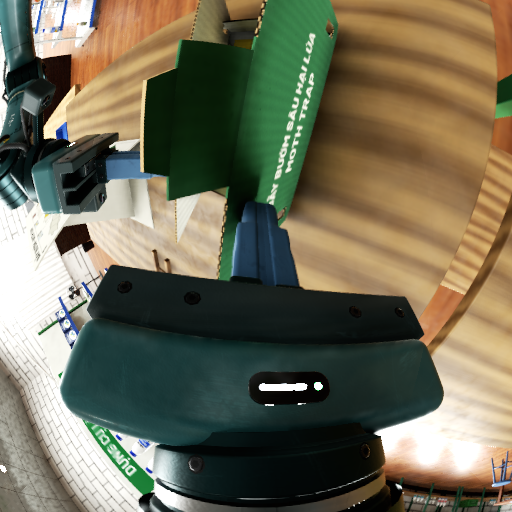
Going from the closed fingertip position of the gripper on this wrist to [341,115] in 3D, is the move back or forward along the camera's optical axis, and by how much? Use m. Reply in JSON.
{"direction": "forward", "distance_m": 0.021}

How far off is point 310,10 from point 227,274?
0.203 m

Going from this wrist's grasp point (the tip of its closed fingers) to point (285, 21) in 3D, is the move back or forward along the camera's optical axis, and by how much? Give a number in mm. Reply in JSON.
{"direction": "back", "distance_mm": 80}

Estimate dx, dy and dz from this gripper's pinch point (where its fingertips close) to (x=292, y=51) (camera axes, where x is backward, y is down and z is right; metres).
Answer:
(0.058, -0.093, 0.020)

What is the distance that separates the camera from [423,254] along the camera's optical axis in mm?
184

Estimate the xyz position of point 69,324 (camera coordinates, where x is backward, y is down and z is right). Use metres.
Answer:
(-1.673, 0.704, -1.918)

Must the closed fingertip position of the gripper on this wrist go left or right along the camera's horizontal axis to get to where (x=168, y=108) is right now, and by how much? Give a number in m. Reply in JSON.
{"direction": "left", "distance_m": 0.029}

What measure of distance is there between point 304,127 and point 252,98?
0.098 metres

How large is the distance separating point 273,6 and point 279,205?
0.168m

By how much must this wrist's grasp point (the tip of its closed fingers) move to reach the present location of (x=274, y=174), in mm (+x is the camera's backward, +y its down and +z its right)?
(-12, -34, 13)

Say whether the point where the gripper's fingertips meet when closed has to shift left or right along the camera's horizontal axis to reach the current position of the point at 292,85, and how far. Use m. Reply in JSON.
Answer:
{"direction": "right", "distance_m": 0.022}

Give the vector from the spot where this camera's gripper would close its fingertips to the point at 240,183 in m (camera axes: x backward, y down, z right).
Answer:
(0.026, -0.014, -0.010)

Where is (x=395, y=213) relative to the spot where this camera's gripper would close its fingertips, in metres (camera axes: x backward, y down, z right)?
(-0.036, -0.014, 0.134)

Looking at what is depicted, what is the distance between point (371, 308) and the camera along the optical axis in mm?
68

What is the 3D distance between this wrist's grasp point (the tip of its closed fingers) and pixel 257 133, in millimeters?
56

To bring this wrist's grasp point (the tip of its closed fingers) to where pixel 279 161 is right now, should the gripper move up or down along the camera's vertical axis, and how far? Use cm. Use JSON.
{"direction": "up", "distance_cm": 4.4}

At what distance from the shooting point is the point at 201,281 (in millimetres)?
65

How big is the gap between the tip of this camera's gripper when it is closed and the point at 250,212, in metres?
0.021

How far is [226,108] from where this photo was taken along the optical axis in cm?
8.0

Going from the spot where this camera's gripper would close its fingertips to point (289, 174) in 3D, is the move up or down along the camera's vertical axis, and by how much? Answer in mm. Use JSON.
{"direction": "up", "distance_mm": 47}
